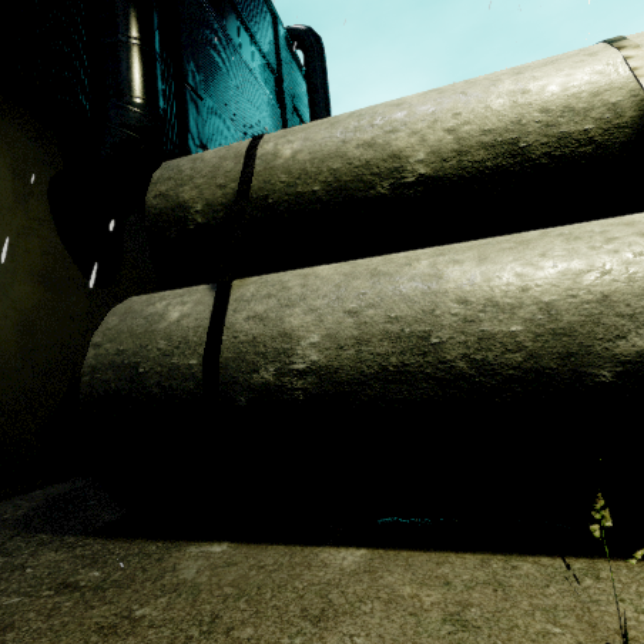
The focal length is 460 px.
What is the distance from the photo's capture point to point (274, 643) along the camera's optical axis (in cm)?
187

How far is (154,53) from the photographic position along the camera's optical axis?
617cm

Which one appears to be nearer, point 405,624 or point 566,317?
point 405,624

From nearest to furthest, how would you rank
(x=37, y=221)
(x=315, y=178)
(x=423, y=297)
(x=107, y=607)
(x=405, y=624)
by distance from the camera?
(x=405, y=624), (x=107, y=607), (x=423, y=297), (x=315, y=178), (x=37, y=221)

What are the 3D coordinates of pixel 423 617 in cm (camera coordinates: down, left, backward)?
(129, -43, -202)

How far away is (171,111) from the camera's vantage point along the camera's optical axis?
31.2 feet

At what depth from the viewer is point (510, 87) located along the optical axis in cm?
390

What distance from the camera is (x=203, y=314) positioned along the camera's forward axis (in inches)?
135

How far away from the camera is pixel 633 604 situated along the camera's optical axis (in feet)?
6.79

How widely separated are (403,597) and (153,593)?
4.28 feet

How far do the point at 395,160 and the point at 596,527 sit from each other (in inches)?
128

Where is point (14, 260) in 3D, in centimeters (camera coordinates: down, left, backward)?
(-77, 380, -528)

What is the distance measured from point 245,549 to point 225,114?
12.1m

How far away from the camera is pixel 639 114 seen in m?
3.53

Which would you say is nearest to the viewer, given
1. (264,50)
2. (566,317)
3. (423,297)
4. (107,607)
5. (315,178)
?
(107,607)

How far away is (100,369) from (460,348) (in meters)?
2.61

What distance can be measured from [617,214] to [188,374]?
11.3 feet

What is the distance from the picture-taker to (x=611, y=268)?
9.00ft

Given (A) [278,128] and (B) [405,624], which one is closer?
(B) [405,624]

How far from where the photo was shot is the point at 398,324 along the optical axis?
9.55ft

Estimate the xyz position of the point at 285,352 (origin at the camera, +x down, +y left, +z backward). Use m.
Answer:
(0.20, 0.26, -3.02)

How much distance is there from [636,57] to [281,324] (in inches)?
130
